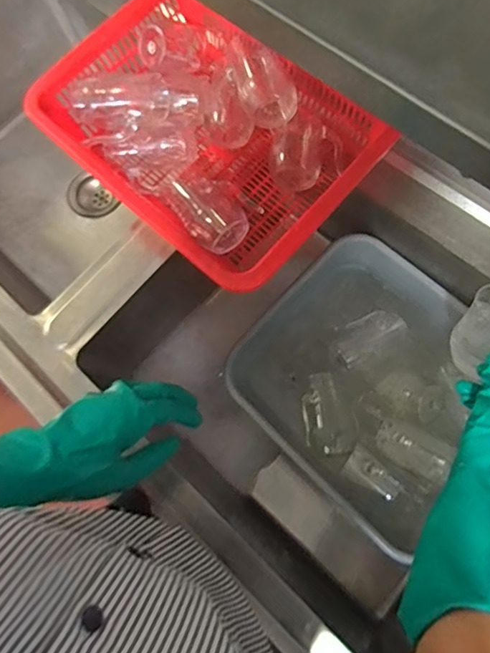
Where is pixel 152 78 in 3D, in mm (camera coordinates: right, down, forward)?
(-119, -317, 619)

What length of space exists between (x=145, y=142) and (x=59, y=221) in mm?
448

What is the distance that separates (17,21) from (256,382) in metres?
0.83

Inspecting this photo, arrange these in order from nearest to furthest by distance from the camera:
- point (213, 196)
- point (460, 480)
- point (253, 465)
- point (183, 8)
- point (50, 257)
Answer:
point (460, 480)
point (213, 196)
point (183, 8)
point (253, 465)
point (50, 257)

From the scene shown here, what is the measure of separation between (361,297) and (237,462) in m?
0.33

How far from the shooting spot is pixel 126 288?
686 mm

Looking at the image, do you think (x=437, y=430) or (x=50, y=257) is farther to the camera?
(x=50, y=257)

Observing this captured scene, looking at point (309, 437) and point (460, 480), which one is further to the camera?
point (309, 437)

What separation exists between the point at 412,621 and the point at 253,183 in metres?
0.51

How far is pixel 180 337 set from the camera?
915 mm

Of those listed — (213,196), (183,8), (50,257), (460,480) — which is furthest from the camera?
(50,257)

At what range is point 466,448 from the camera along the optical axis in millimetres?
511

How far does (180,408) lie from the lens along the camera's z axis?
529mm

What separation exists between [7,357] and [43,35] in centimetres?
71.4

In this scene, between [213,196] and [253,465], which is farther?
[253,465]

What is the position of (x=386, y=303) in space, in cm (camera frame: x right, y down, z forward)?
(23.1, -4.2, 85.0)

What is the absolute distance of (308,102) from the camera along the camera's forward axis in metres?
0.68

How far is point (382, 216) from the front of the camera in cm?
75.8

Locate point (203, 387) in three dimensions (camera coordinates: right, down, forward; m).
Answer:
(-0.068, 0.095, 0.893)

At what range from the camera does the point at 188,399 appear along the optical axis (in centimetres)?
55.0

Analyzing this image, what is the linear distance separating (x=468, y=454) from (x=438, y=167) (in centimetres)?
35.9

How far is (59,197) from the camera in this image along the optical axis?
1.05 meters

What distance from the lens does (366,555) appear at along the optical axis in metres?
1.06
